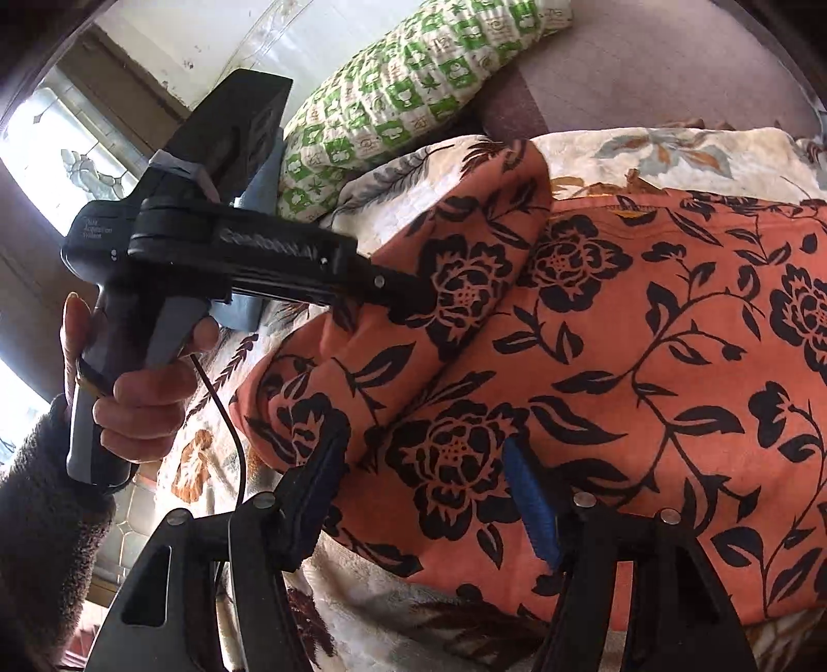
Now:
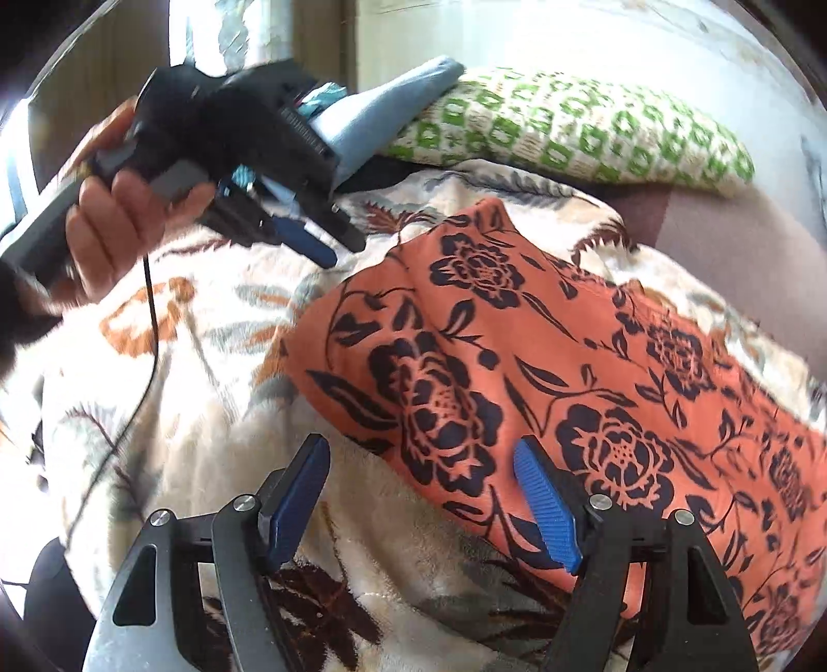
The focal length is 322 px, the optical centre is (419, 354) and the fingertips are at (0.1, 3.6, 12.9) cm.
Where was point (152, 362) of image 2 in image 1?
[205, 499]
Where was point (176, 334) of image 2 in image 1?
[209, 473]
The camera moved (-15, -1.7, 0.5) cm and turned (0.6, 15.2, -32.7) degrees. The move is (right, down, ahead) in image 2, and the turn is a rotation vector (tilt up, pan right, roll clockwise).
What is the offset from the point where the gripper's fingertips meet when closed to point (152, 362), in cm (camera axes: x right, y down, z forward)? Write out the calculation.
Match in image 1: (205, 499)
Lens distortion: too large to triangulate
Depth ≈ 20.1 cm
Right of the camera ≈ -22.5 cm
Down from the camera ≈ 0.7 cm
Offset = (right, down, depth) - fingertips = (-22.5, 0.7, 20.1) - (0.1, 3.6, 12.9) = (-22.6, -2.9, 7.2) cm
Would the fingertips close on that exact spot? no
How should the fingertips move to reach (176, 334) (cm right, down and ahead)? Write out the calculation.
Match in image 1: (209, 473)
Lens distortion: too large to triangulate
Depth ≈ 22.3 cm
Right of the camera ≈ -21.4 cm
Down from the camera ≈ -1.7 cm
Offset = (right, down, depth) - fingertips = (-21.4, -1.7, 22.3) - (0.1, 3.6, 12.9) = (-21.5, -5.3, 9.4) cm
Would the fingertips close on that exact spot? no
